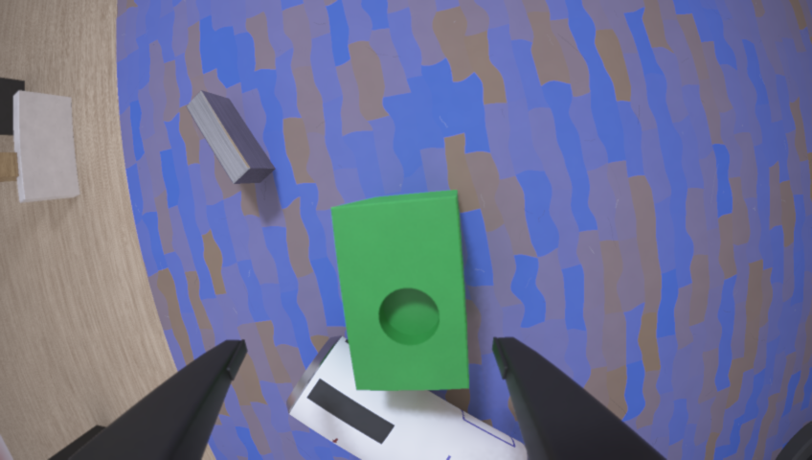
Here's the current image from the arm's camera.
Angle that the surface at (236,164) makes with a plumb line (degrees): 90
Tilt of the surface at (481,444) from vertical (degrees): 25
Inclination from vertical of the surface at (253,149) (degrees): 0
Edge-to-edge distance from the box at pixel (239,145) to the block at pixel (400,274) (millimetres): 62
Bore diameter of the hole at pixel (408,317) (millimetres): 22
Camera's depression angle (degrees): 79
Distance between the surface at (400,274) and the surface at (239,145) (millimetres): 119
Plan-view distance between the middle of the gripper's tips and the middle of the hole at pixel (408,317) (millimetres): 10
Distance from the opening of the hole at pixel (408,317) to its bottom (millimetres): 10
